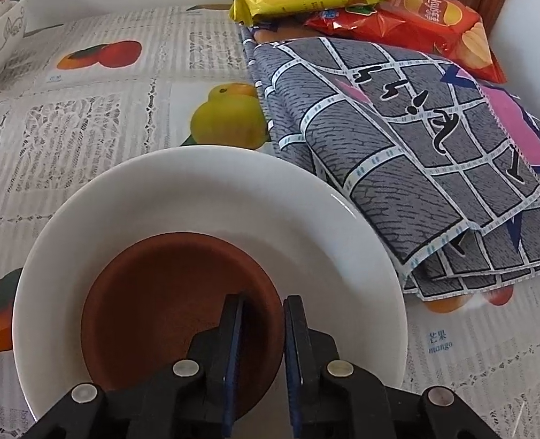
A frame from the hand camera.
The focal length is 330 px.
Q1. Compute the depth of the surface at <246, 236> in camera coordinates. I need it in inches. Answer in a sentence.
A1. Relative to the camera, the surface at <246, 236> sits at a depth of 5.0 inches.

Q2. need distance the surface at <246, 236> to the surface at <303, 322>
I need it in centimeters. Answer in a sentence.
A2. The vector from the surface at <246, 236> to the surface at <303, 322> has a length of 4.4 centimeters.

